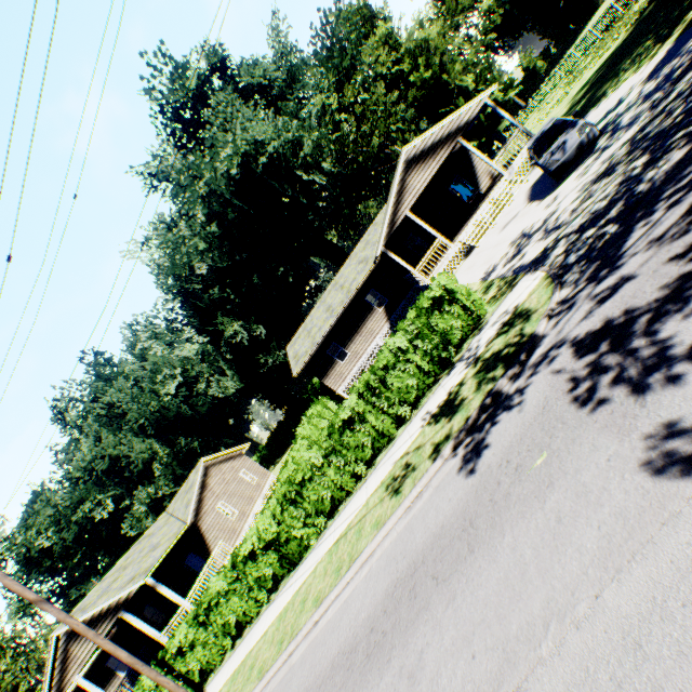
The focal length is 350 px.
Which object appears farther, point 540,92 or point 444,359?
point 540,92

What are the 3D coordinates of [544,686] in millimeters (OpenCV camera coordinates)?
(1969, 3375, 3434)

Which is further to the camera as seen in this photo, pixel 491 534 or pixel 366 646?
pixel 366 646

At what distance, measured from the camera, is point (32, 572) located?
6406 centimetres

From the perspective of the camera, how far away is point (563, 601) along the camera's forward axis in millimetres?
3768

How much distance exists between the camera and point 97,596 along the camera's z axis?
1903cm

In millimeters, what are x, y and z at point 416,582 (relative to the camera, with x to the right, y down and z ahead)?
(1257, 4193, 6141)

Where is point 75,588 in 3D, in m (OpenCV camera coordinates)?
(-50.54, 45.29, 64.56)

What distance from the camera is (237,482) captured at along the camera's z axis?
94.7ft

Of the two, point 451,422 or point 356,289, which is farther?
point 356,289

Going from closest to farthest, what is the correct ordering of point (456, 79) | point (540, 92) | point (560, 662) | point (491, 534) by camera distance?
point (560, 662) < point (491, 534) < point (540, 92) < point (456, 79)

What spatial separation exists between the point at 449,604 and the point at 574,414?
344 centimetres

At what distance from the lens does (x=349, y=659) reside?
21.2ft

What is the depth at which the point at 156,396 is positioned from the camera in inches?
2110

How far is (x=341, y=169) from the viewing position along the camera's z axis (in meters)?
36.6

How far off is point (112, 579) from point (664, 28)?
38.2 metres

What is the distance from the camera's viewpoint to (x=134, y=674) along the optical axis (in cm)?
2264

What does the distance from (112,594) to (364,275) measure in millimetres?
23415

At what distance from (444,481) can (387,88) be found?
49.3 metres

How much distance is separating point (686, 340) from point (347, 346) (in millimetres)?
22696

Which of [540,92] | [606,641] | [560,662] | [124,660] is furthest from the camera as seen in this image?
[540,92]

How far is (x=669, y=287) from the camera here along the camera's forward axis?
5215 millimetres

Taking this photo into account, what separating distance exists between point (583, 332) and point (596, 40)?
37.8 meters
